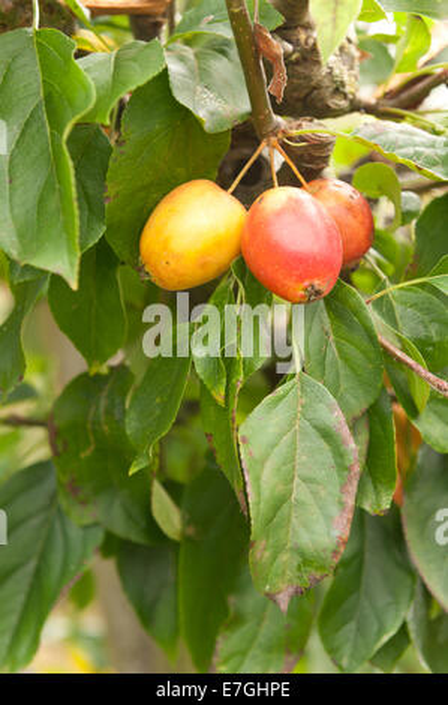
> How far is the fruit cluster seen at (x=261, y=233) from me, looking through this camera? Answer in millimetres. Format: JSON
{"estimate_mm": 400}
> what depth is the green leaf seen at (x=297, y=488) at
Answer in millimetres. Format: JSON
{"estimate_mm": 406}
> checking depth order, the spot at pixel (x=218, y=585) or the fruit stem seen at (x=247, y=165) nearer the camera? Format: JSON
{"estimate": "fruit stem seen at (x=247, y=165)"}
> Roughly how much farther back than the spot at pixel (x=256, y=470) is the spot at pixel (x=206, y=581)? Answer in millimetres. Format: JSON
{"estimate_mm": 155}
